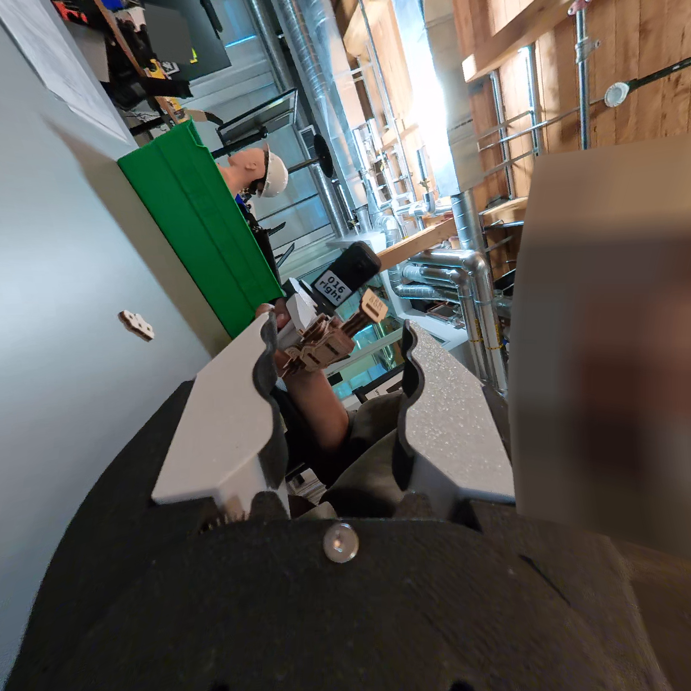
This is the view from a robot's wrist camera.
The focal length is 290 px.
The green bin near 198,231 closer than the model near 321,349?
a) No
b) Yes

a

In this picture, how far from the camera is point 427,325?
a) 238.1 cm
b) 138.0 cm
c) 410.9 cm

c

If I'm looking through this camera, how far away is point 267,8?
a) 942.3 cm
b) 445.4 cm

b

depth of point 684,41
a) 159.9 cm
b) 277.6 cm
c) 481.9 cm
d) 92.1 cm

a

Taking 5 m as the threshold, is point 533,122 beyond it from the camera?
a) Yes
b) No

b

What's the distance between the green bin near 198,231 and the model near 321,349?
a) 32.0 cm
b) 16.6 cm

a

